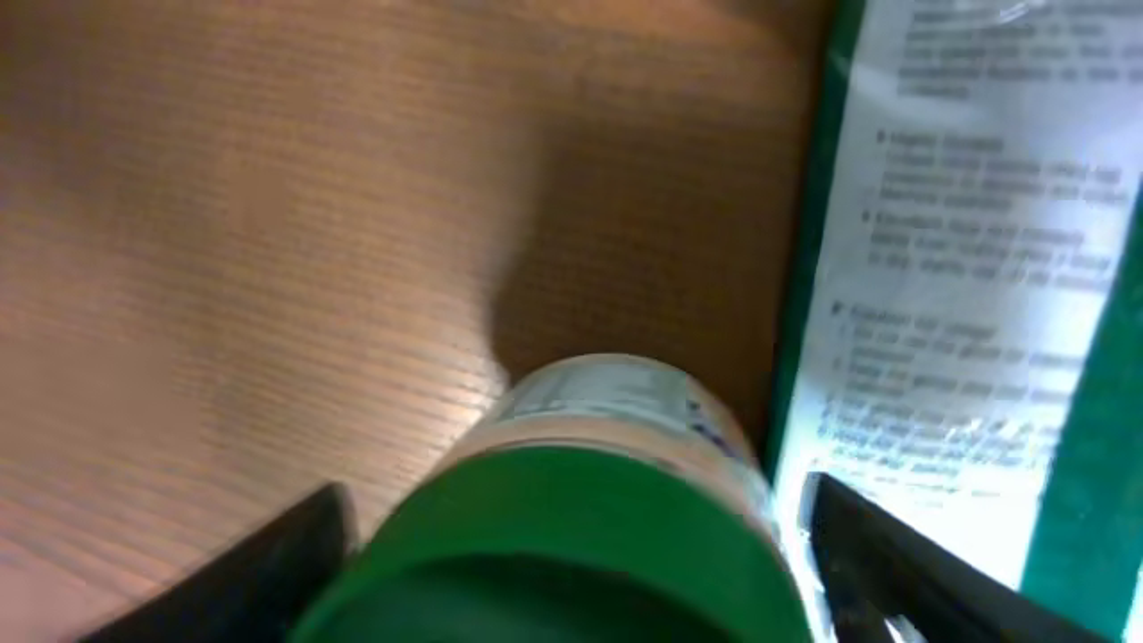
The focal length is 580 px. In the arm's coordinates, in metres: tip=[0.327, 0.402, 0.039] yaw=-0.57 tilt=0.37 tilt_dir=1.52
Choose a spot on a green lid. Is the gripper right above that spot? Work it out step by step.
Green lid: at (590, 526)
Where the gripper would land: (601, 447)
Error right in the picture ≈ 0.010 m
Error up in the picture ≈ 0.018 m, after correcting for the viewing angle (in raw pixels, the point is below the landing spot)
Picture right, in the arm's axes = (cos(yaw), sin(yaw)) = (cos(-0.57), sin(-0.57)) = (0.842, -0.540)
Picture up, in the arm's axes = (-sin(yaw), cos(yaw)) = (0.540, 0.842)
Move = error right × picture right + error up × picture up = 0.010 × (0.842, -0.540) + 0.018 × (0.540, 0.842) = (0.018, 0.010) m
New position = tip + move = (0.327, 0.402) + (0.018, 0.010) = (0.345, 0.412) m
Distance to move = √(0.018² + 0.010²) = 0.021 m
Lined up (within 0.02 m)? 0.021 ≥ 0.02, so no
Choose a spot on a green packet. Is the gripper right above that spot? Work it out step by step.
Green packet: at (967, 268)
Where the gripper would land: (601, 447)
Error right in the picture ≈ 0.069 m
Error up in the picture ≈ 0.043 m
Picture right, in the arm's axes = (cos(yaw), sin(yaw)) = (cos(-0.57), sin(-0.57)) = (0.842, -0.540)
Picture up, in the arm's axes = (-sin(yaw), cos(yaw)) = (0.540, 0.842)
Move = error right × picture right + error up × picture up = 0.069 × (0.842, -0.540) + 0.043 × (0.540, 0.842) = (0.081, -0.001) m
New position = tip + move = (0.327, 0.402) + (0.081, -0.001) = (0.408, 0.401) m
Distance to move = √(0.081² + (-0.001)²) = 0.081 m
Lined up (within 0.02 m)? 0.081 ≥ 0.02, so no
